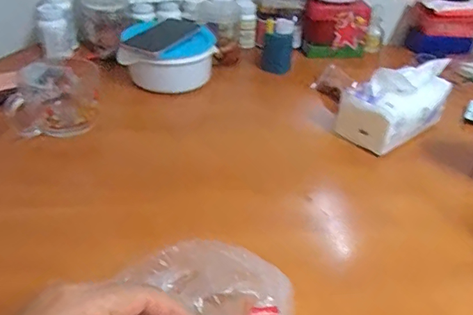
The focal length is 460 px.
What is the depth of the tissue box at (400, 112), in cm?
69.9
